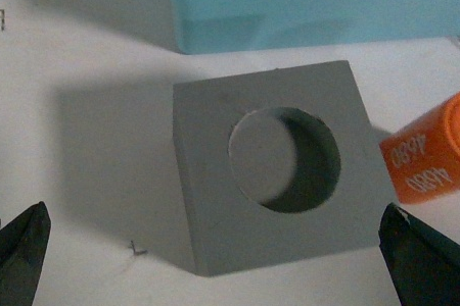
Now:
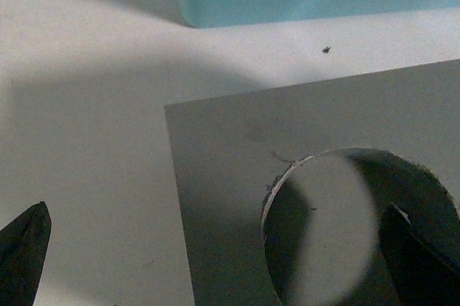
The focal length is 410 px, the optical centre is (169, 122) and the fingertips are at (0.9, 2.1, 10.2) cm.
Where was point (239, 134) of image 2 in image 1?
[215, 99]
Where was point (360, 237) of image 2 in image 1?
[286, 162]
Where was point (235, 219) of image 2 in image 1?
[213, 145]
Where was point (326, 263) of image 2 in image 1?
[267, 176]
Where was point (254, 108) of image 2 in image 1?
[223, 85]
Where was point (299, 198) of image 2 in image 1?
[250, 139]
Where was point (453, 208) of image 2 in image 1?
[333, 139]
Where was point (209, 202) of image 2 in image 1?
[197, 137]
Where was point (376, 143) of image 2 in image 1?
[291, 104]
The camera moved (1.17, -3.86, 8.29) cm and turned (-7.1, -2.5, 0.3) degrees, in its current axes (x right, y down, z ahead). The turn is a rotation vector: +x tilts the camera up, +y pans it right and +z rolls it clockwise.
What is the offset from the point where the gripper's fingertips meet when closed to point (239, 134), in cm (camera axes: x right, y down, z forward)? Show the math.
Same point in image 1: (215, 99)
Lens distortion: small
Corrected for the turn = (215, 99) rotated by (7.1, 2.5, -0.3) degrees = (234, 47)
Parallax in y = 47 - 134 = -87 px
Pixels from centre = 47 - 122 = -75 px
Depth = (focal length * move down - pixels from centre * move ahead) / parallax = (410 * (-3.86) - (-75) * 8.29) / (-87) = (-1582.6 - (-621.75)) / (-87) = -960.85 / (-87) = 11.0 cm
Right of the camera = (x - centre x) * depth / focal length = (239 - 169) * 11.0 / 410 = 1.9 cm
Down from the camera = (y - centre y) * depth / focal length = (134 - 122) * 11.0 / 410 = 0.3 cm
From the fingertips = (right, down, depth) - fingertips = (1.9, 0.3, 11.0) - (0.9, 2.1, 10.2) = (1.0, -1.8, 0.8) cm
Would the fingertips close on that exact spot? no
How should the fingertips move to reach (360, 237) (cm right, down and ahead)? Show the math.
Same point in image 1: (286, 162)
Lens distortion: small
Corrected for the turn = (286, 162) rotated by (7.1, 2.5, -0.3) degrees = (305, 111)
Parallax in y = 111 - 237 = -126 px
Pixels from centre = 111 - 122 = -11 px
Depth = (focal length * move down - pixels from centre * move ahead) / parallax = (410 * (-3.86) - (-11) * 8.29) / (-126) = (-1582.6 - (-91.19)) / (-126) = -1491.41 / (-126) = 11.8 cm
Right of the camera = (x - centre x) * depth / focal length = (360 - 169) * 11.8 / 410 = 5.5 cm
Down from the camera = (y - centre y) * depth / focal length = (237 - 122) * 11.8 / 410 = 3.3 cm
From the fingertips = (right, down, depth) - fingertips = (5.5, 3.3, 11.8) - (0.9, 2.1, 10.2) = (4.6, 1.2, 1.6) cm
Would the fingertips close on that exact spot? maybe
